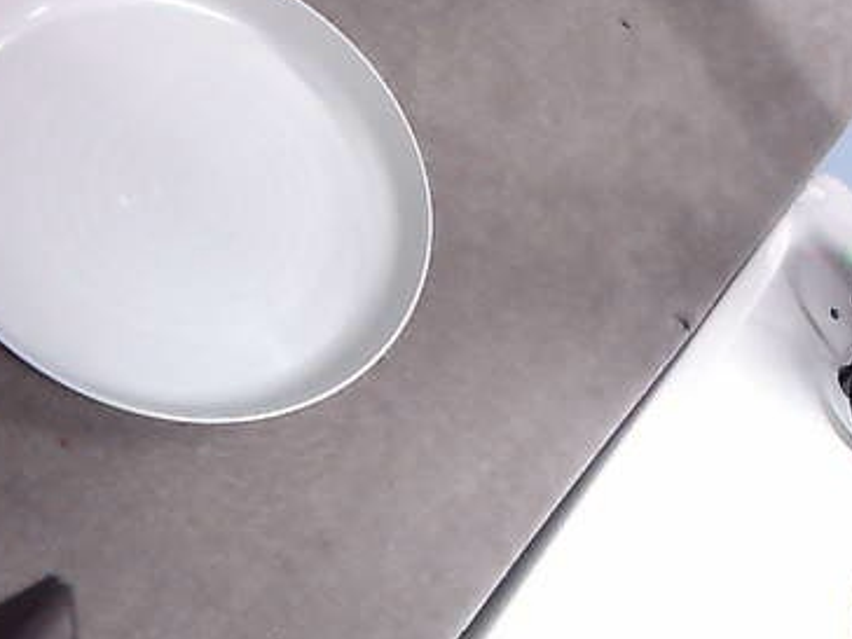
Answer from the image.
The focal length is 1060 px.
Prompt: is the plate at (165, 174) on the gripper's right side
True or false?
Response: false

Prompt: fingertips to the plate at (165, 174), forward component along the gripper's axis only?
Response: about 0.285 metres

